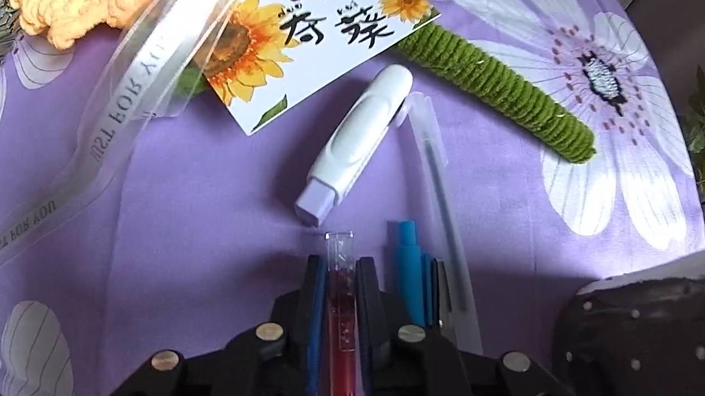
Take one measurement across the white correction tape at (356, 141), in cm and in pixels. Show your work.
True size: about 1.7 cm
Edge pixels: (335, 131), (372, 155)
Apparent size = sqrt((372 - 335)^2 + (155 - 131)^2) = 44 px
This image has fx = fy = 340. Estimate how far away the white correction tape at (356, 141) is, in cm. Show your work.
Distance = focal length * true size / apparent size = 340 * 1.7 / 44 = 13.1 cm
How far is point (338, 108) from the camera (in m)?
0.159
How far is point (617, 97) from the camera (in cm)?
18.6
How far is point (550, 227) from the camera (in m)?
0.148
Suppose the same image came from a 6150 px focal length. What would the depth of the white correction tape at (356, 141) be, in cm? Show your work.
Distance = focal length * true size / apparent size = 6150 * 1.7 / 44 = 237.6 cm
